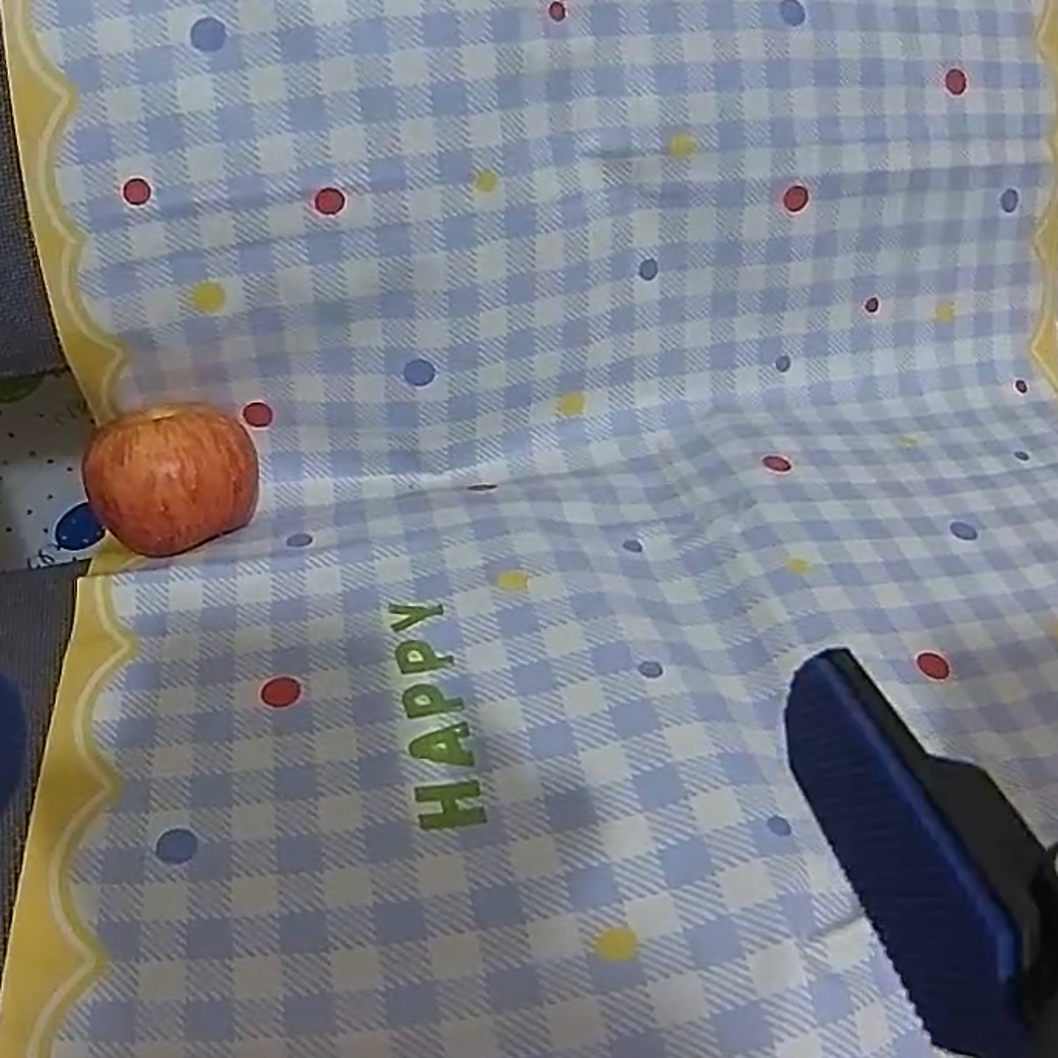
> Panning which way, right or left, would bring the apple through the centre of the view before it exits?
left
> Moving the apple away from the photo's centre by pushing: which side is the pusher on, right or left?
right
